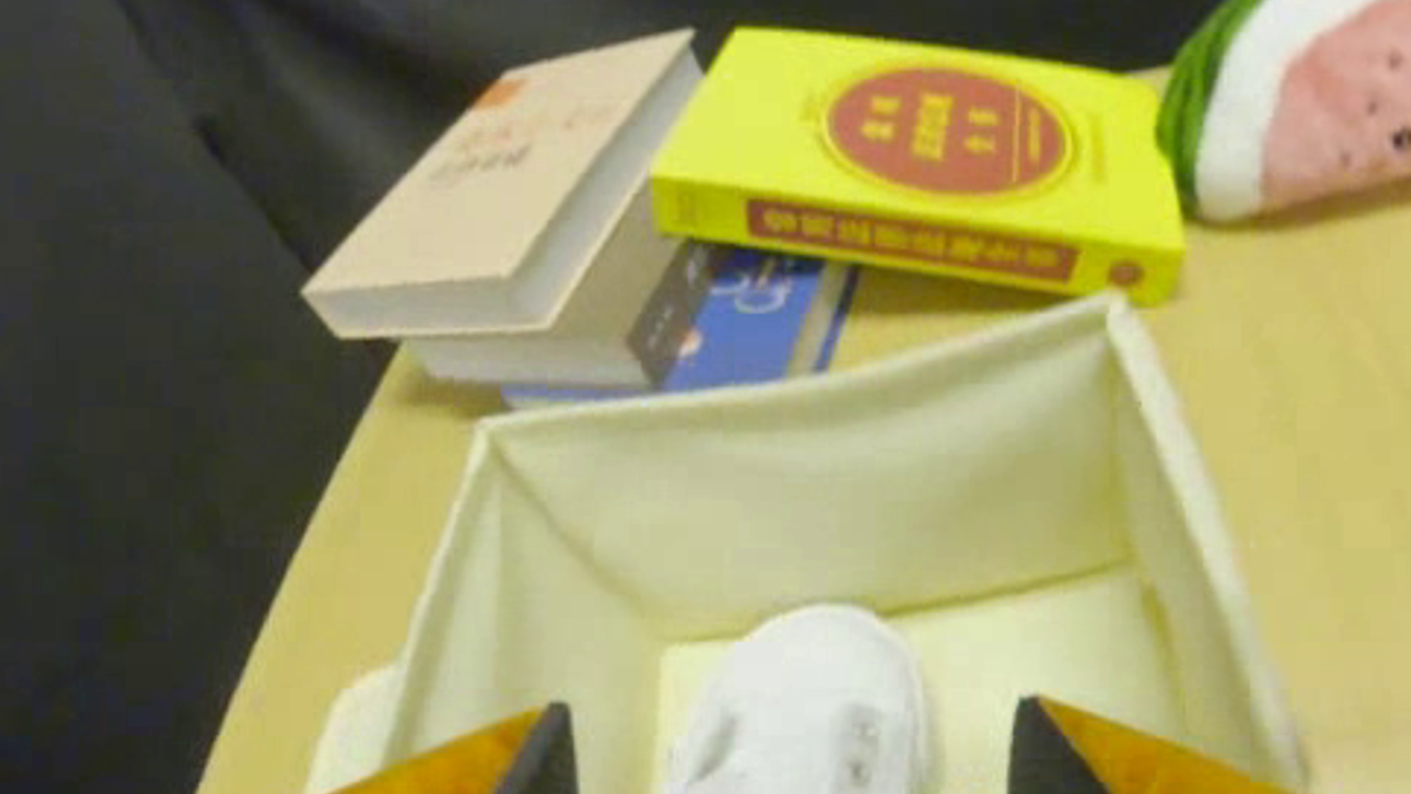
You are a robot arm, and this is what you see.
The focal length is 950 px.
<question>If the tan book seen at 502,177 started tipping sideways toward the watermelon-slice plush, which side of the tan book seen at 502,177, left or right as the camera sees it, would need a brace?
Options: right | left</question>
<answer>right</answer>
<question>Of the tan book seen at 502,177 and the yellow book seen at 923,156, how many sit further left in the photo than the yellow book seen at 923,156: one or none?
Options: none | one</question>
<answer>one</answer>
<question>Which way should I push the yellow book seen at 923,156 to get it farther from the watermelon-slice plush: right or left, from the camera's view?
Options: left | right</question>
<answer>left</answer>
